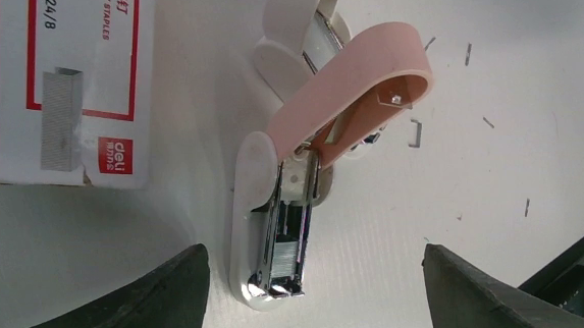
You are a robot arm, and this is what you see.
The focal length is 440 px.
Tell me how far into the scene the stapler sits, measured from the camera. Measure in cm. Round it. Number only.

12

